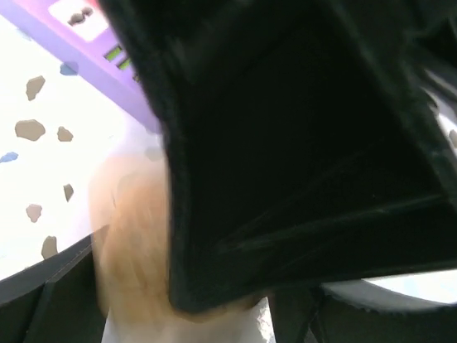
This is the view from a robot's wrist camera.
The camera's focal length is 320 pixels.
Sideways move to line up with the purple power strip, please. 88 millimeters to the left
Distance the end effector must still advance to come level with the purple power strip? 120 millimeters
